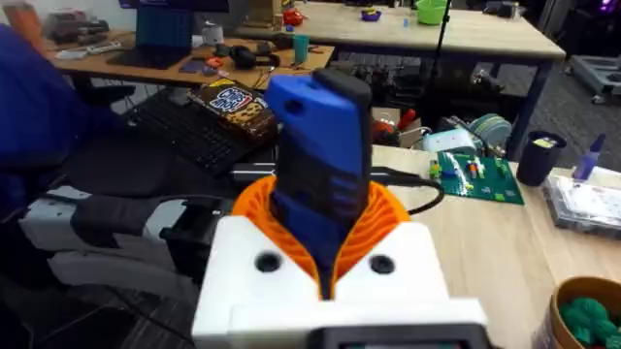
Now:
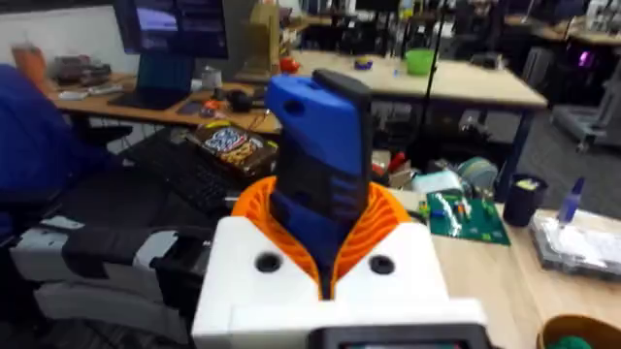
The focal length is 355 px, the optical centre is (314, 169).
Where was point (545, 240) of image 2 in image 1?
[560, 200]
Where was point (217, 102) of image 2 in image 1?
[220, 59]
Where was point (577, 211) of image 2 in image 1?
[595, 169]
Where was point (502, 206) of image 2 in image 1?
[516, 164]
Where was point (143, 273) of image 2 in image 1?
[153, 244]
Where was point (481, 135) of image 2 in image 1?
[494, 88]
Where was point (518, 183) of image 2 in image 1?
[535, 141]
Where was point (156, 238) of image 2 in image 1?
[164, 208]
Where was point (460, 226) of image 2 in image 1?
[472, 185]
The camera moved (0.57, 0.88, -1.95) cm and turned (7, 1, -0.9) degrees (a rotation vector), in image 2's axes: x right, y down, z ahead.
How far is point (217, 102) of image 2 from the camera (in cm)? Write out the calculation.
Same point in image 1: (220, 59)
Lens distortion: small
Corrected for the turn = (220, 59) rotated by (-7, -1, 0.9) degrees = (218, 103)
Shift in x = 218 - 217 = 1 px, too small to triangulate
Depth ≈ 172.2 cm
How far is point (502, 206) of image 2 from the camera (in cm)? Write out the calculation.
Same point in image 1: (516, 164)
Lens distortion: small
Corrected for the turn = (516, 164) rotated by (-7, -1, 0.9) degrees = (509, 210)
Shift in x = 509 - 502 = 7 px, too small to triangulate
Depth ≈ 85.5 cm
